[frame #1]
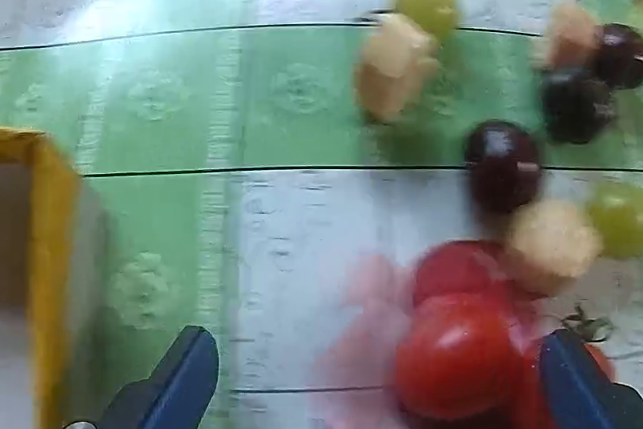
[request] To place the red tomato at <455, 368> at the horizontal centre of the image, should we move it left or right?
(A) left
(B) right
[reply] A
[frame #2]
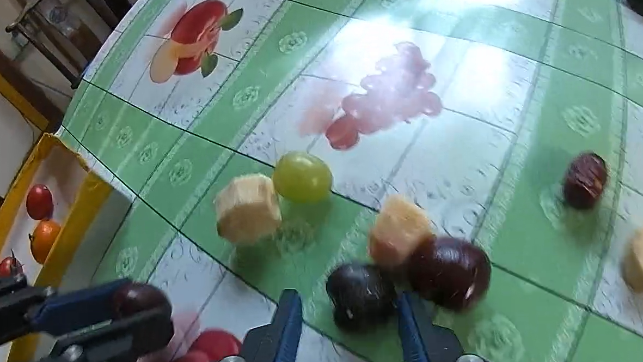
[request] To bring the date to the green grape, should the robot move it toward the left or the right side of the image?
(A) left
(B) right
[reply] A
